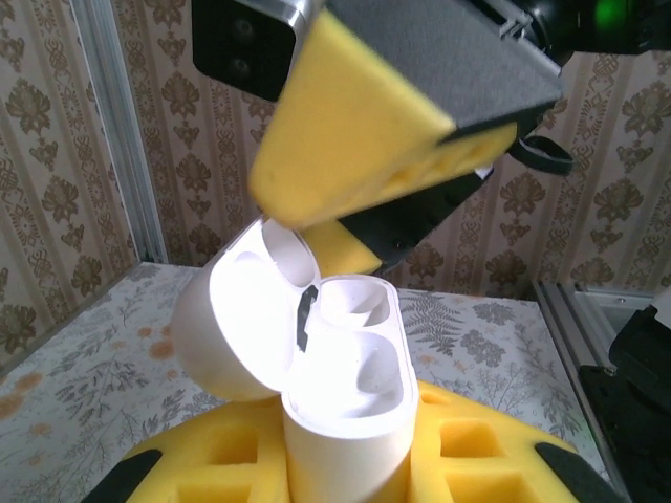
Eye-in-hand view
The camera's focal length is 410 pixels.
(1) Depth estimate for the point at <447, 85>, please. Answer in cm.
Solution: 7.8
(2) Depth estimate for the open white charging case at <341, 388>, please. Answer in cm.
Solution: 6.2
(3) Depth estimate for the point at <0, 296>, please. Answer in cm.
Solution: 54.1
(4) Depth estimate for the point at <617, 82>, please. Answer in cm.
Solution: 55.2
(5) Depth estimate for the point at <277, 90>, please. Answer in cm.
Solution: 17.3
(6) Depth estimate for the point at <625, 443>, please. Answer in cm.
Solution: 41.7
